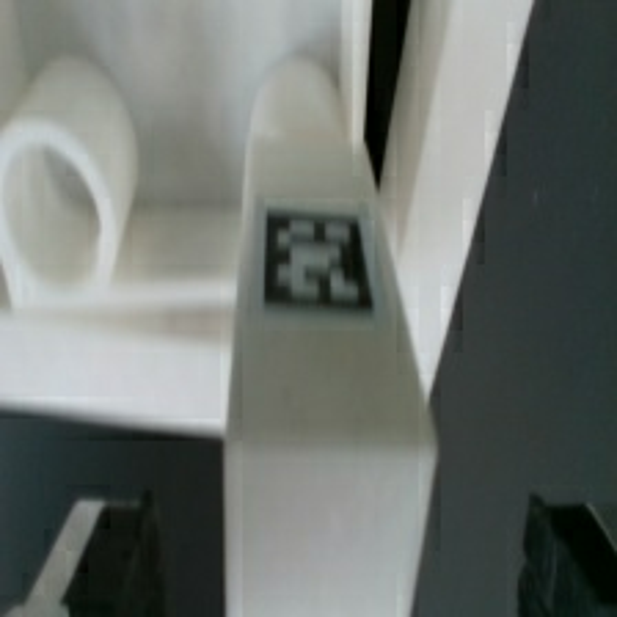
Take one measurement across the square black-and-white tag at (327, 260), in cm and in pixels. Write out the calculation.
Real size ≈ 1.9 cm
Edge pixels: (266, 257), (365, 263)
Apparent size = √((365 - 266)² + (263 - 257)²) = 99 px
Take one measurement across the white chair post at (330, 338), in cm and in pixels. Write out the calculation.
Real size ≈ 3.0 cm
Edge pixels: (235, 338), (409, 338)
Apparent size = 409 - 235 = 174 px
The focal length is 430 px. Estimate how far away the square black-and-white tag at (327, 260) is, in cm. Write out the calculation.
Depth = focal length × real size / apparent size = 430 × 1.9 / 99 = 8.3 cm
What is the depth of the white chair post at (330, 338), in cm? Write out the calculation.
Depth = focal length × real size / apparent size = 430 × 3.0 / 174 = 7.4 cm
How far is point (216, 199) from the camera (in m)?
0.149
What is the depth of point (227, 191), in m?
0.148
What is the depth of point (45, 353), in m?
0.134
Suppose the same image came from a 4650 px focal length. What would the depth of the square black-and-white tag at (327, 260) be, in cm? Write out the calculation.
Depth = focal length × real size / apparent size = 4650 × 1.9 / 99 = 89.2 cm
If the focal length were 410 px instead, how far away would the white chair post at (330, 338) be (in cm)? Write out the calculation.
Depth = focal length × real size / apparent size = 410 × 3.0 / 174 = 7.1 cm
